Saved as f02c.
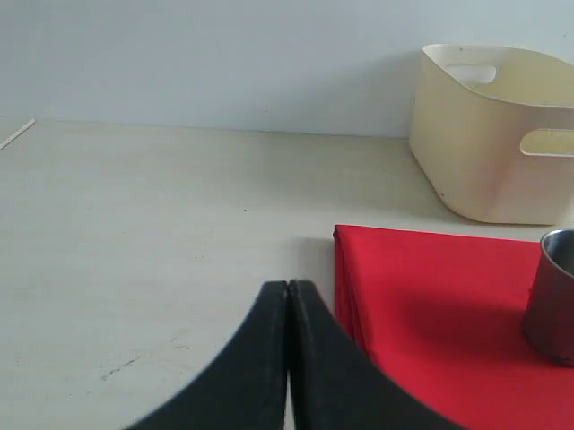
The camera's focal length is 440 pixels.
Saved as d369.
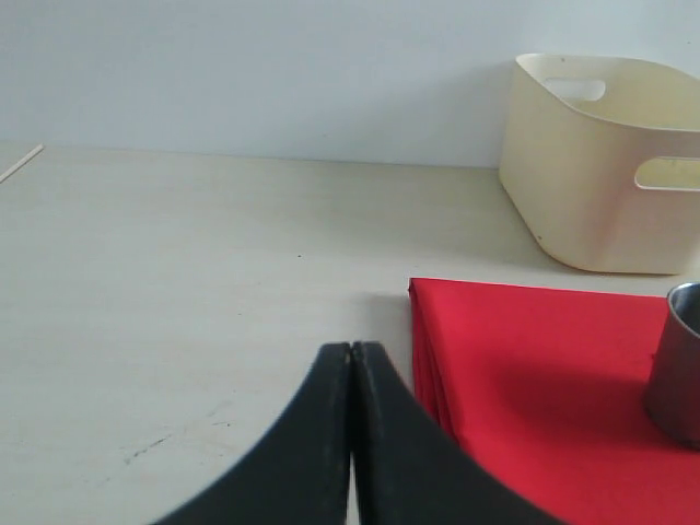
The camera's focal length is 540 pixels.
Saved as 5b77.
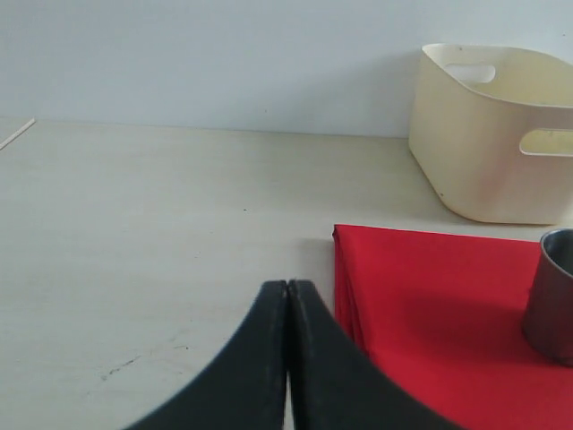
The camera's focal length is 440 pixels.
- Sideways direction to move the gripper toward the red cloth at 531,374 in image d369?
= right
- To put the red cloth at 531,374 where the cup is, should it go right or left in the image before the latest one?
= right
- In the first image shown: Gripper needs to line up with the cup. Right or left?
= right
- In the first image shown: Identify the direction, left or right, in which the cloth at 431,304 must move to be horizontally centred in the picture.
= left
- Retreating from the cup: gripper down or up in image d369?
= up
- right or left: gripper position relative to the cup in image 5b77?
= left
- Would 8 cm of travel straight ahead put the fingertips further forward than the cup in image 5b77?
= No.
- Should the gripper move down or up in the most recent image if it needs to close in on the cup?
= down
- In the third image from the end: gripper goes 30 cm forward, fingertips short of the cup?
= No.
